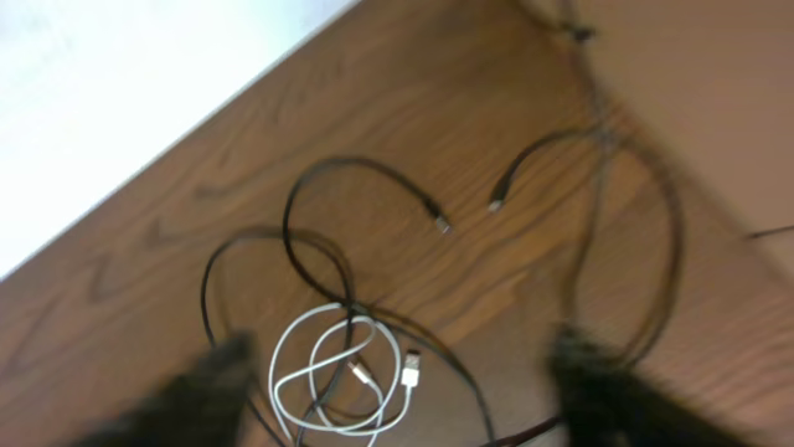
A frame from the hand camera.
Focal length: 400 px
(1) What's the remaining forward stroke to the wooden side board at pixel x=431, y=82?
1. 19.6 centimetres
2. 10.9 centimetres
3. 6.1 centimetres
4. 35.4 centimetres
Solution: 4
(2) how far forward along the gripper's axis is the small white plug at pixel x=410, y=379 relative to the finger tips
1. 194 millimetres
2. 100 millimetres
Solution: 1
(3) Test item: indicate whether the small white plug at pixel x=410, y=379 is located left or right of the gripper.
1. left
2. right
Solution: 2
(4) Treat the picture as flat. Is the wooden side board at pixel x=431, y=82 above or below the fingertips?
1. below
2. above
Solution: 2
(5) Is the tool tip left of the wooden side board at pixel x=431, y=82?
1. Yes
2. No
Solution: 1
